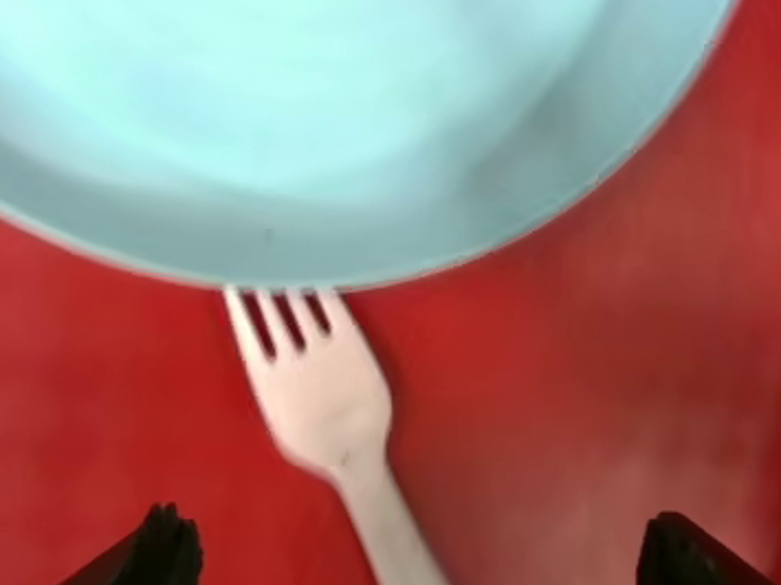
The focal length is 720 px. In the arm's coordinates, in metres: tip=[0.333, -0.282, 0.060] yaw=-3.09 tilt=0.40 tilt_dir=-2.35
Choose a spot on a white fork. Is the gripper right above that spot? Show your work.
White fork: at (317, 383)
Where the gripper would land: (332, 398)
Gap right in the image ≈ -0.003 m
Gap up in the image ≈ 0.003 m
Image right, in the arm's axes = (cos(yaw), sin(yaw)) = (cos(-3.09), sin(-3.09)) = (-0.999, -0.052)
Image up, in the arm's axes = (-sin(yaw), cos(yaw)) = (0.052, -0.999)
Move = gap right × image right + gap up × image up = -0.003 × (-0.999, -0.052) + 0.003 × (0.052, -0.999) = (0.003, -0.003) m
Goal = tip + move = (0.333, -0.282) + (0.003, -0.003) = (0.336, -0.285) m
Length of the move = √(0.003² + (-0.003)²) = 0.004 m
Lined up (within 0.02 m)? 0.004 < 0.02, so yes
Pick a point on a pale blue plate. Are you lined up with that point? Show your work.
Pale blue plate: at (262, 93)
Where the gripper would land: (332, 398)
Gap right in the image ≈ -0.013 m
Gap up in the image ≈ 0.064 m
Image right, in the arm's axes = (cos(yaw), sin(yaw)) = (cos(-3.09), sin(-3.09)) = (-0.999, -0.052)
Image up, in the arm's axes = (-sin(yaw), cos(yaw)) = (0.052, -0.999)
Move = gap right × image right + gap up × image up = -0.013 × (-0.999, -0.052) + 0.064 × (0.052, -0.999) = (0.016, -0.063) m
Goal = tip + move = (0.333, -0.282) + (0.016, -0.063) = (0.349, -0.345) m
Length of the move = √(0.016² + (-0.063)²) = 0.065 m
Lined up (within 0.02 m)? 0.065 ≥ 0.02, so no
